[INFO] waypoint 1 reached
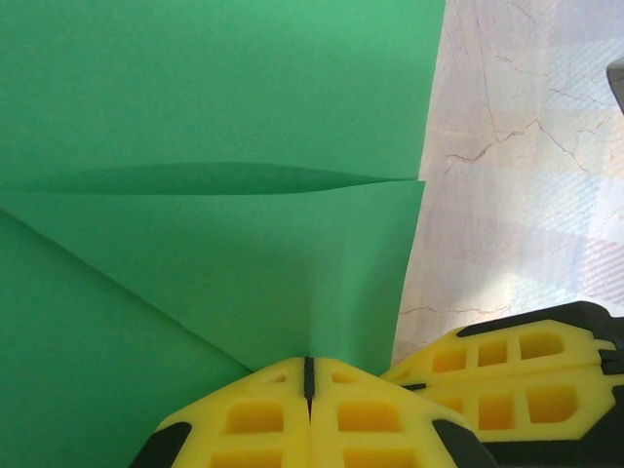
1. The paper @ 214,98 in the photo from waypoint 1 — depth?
2.6 in.
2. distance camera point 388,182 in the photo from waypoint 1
4.0 in.
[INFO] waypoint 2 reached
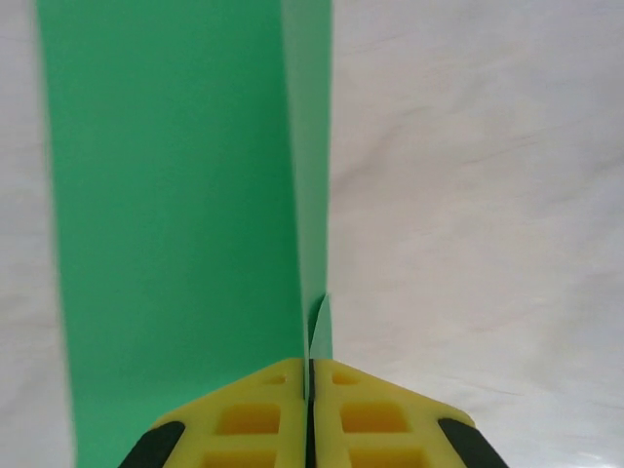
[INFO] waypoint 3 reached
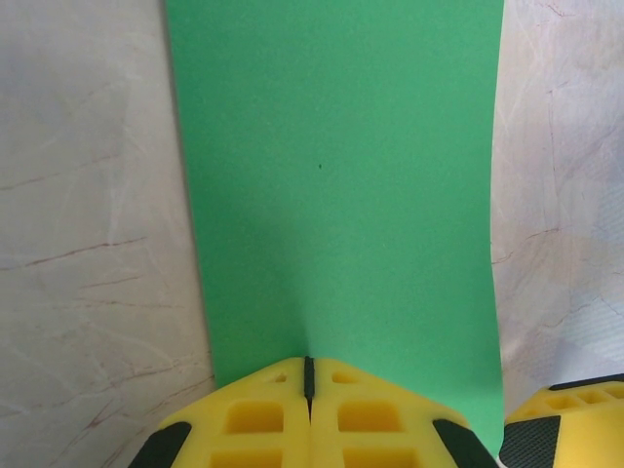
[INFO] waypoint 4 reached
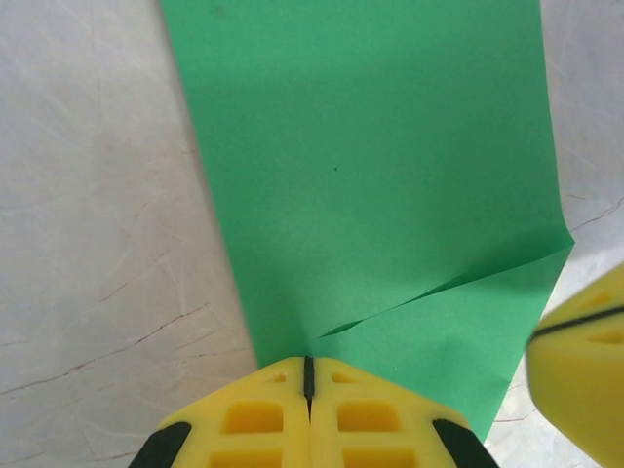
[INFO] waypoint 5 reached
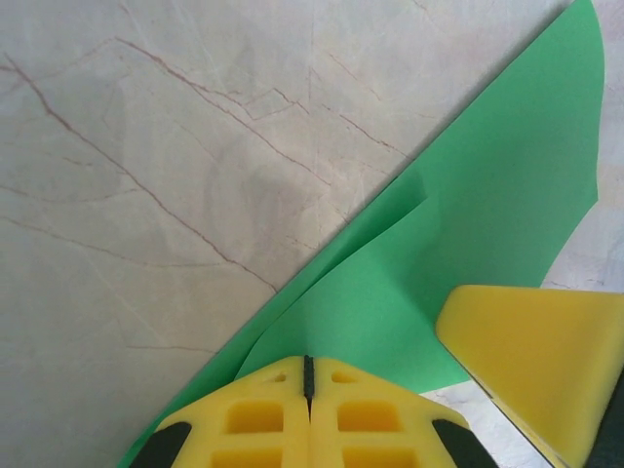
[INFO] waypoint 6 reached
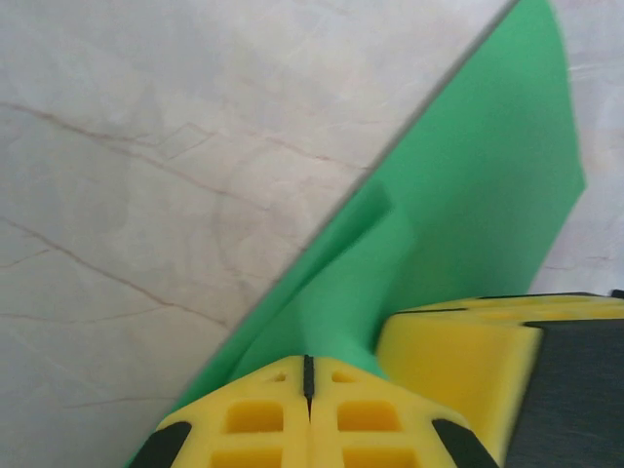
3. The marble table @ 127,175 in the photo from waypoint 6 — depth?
2.7 in.
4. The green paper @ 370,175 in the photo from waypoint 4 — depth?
3.6 in.
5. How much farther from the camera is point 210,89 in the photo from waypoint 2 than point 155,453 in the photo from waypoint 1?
8.5 in.
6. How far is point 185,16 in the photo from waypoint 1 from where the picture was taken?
2.3 in.
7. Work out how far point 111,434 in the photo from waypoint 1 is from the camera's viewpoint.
2.6 in.
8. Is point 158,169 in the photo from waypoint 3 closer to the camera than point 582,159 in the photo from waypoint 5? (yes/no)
Yes.
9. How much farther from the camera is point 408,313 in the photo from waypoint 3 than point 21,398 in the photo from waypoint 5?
1.9 in.
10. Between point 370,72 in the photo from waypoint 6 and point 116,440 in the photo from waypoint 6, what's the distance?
4.0 in.
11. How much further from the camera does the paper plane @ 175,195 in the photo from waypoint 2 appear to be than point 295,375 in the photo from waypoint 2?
7.7 in.
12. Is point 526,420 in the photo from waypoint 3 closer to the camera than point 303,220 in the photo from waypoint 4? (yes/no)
No.
